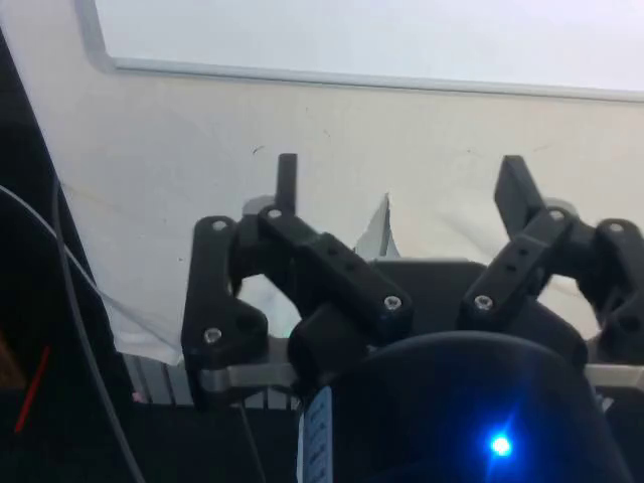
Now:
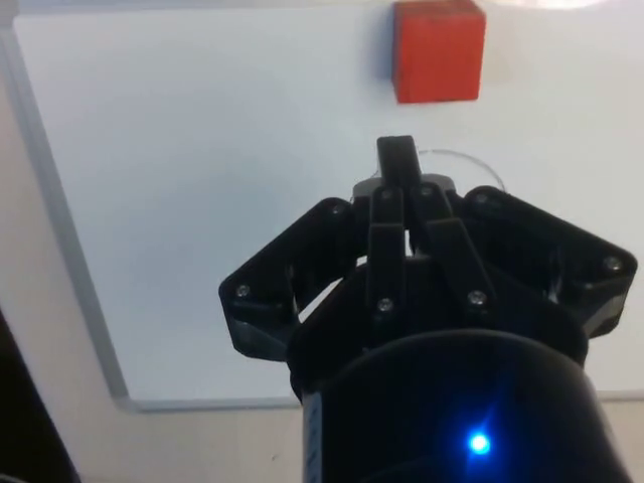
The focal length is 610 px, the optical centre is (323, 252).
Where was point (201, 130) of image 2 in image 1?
out of view
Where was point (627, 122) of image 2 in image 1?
out of view
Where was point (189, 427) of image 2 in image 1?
[166, 102]
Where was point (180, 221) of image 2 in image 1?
out of view
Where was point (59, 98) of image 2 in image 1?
out of view
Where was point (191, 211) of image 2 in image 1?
out of view
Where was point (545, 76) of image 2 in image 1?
out of view
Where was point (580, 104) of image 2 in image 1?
out of view
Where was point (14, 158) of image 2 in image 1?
out of view
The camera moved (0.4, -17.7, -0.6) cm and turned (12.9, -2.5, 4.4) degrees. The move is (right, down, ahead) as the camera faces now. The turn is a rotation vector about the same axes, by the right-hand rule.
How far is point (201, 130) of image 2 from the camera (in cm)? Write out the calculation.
Same point in image 1: out of view, so can't triangulate
Estimated depth ≈ 44.5 cm
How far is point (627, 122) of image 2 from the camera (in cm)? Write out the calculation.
Same point in image 1: out of view, so can't triangulate
Estimated depth ≈ 43.3 cm
